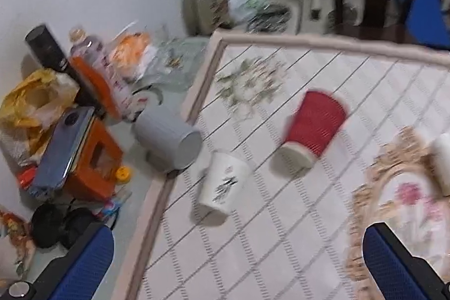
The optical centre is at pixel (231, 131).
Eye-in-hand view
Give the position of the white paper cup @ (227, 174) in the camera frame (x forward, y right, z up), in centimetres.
(43.5, -1.3, -5.6)
